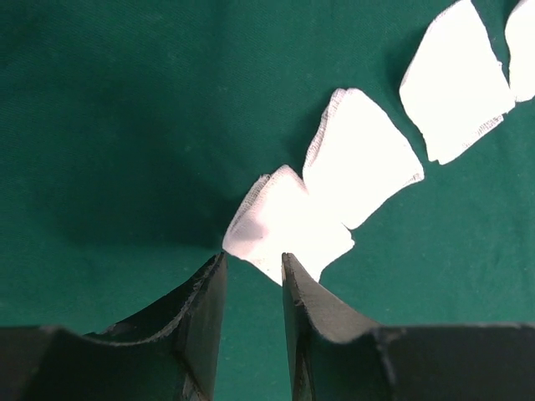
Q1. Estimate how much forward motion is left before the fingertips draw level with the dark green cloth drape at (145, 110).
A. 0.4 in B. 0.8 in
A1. B. 0.8 in

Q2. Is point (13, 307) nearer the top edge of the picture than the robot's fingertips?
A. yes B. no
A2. B. no

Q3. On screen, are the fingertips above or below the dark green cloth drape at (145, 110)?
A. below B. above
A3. A. below

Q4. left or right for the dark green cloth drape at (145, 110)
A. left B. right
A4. A. left

